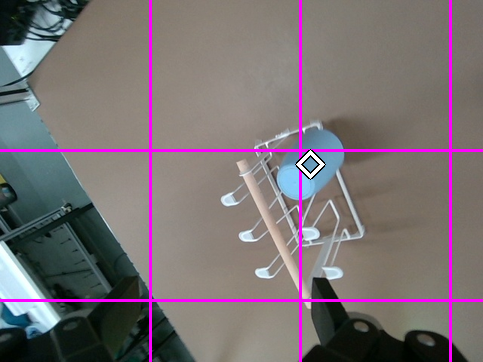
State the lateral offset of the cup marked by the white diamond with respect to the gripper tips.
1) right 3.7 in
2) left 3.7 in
1)
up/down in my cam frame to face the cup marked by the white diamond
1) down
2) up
2)
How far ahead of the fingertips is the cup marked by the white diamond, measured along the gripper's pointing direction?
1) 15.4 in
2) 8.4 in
2)
